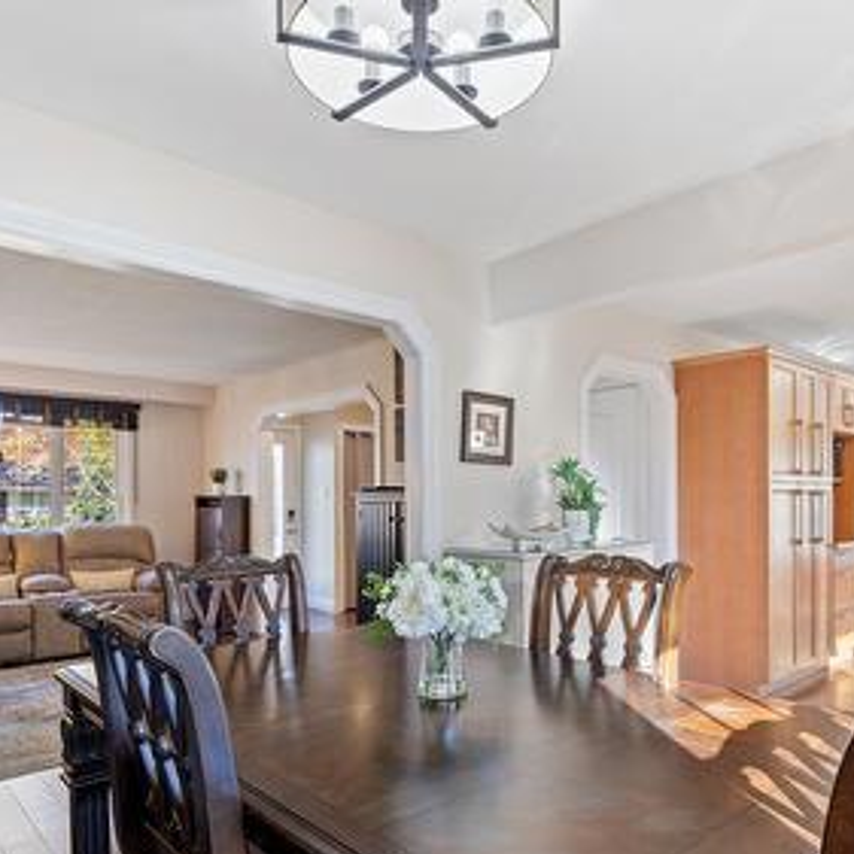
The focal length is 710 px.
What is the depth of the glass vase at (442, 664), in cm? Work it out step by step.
Opposite edges: (441, 634), (441, 703)
Real size ≈ 16.2 cm
Size in pixels = 703 − 634 = 69 px
Distance from the camera = focal length × real size / size in pixels = 710 × 16.2 / 69 = 166.7 cm
